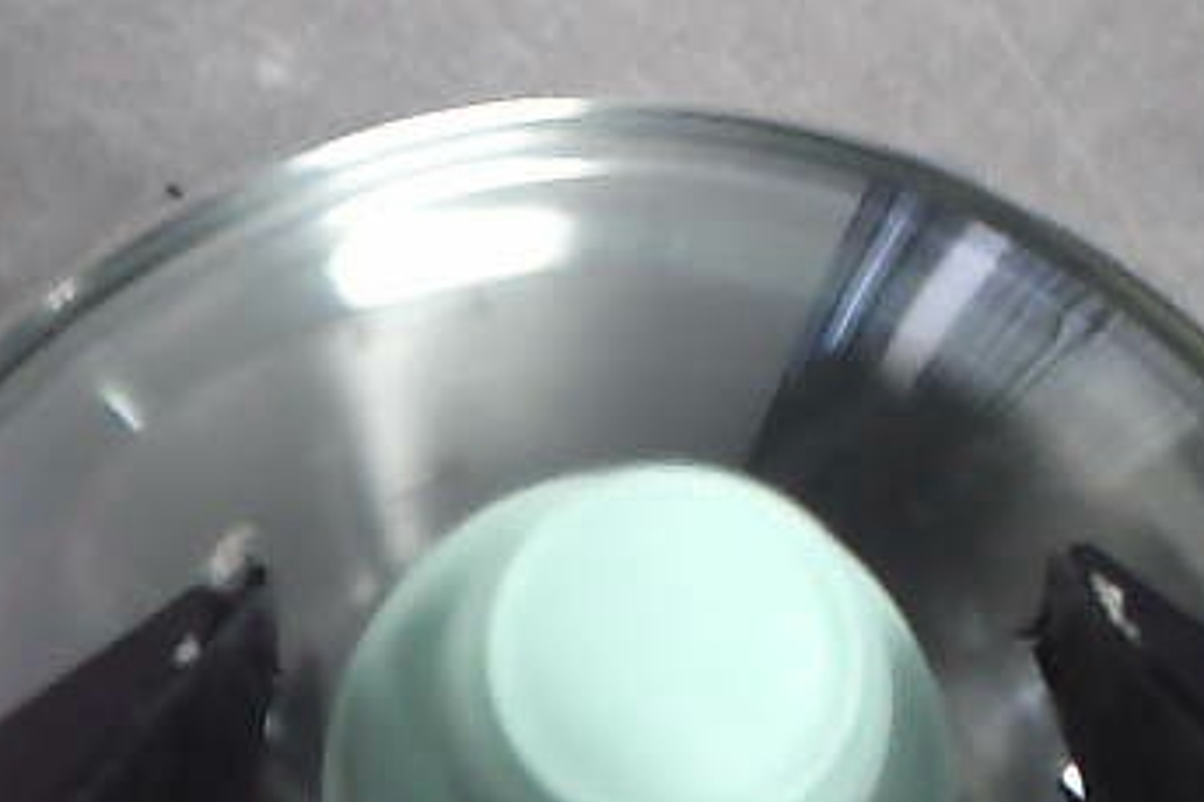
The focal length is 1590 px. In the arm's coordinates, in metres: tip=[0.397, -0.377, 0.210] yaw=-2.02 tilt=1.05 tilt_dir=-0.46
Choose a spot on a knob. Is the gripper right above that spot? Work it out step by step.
Knob: at (659, 744)
Spot straight below the gripper: (676, 603)
Offset right in the image ≈ -0.002 m
Offset up in the image ≈ -0.015 m
Image right, in the arm's axes = (cos(yaw), sin(yaw)) = (cos(-2.02), sin(-2.02)) = (-0.434, -0.901)
Image up, in the arm's axes = (-sin(yaw), cos(yaw)) = (0.901, -0.434)
Move = offset right × image right + offset up × image up = -0.002 × (-0.434, -0.901) + (-0.015) × (0.901, -0.434) = (-0.013, 0.008) m
Target = tip + move = (0.397, -0.377) + (-0.013, 0.008) = (0.384, -0.369) m
Distance to move = √((-0.013)² + 0.008²) = 0.015 m
Lined up (within 0.02 m)? 0.015 < 0.02, so yes
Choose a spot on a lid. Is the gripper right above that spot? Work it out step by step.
Lid: at (533, 292)
Spot straight below the gripper: (676, 603)
Offset right in the image ≈ -0.015 m
Offset up in the image ≈ 0.052 m
Image right, in the arm's axes = (cos(yaw), sin(yaw)) = (cos(-2.02), sin(-2.02)) = (-0.434, -0.901)
Image up, in the arm's axes = (-sin(yaw), cos(yaw)) = (0.901, -0.434)
Move = offset right × image right + offset up × image up = -0.015 × (-0.434, -0.901) + 0.052 × (0.901, -0.434) = (0.053, -0.009) m
Target = tip + move = (0.397, -0.377) + (0.053, -0.009) = (0.450, -0.386) m
Distance to move = √(0.053² + (-0.009)²) = 0.054 m
Lined up (within 0.02 m)? 0.054 ≥ 0.02, so no
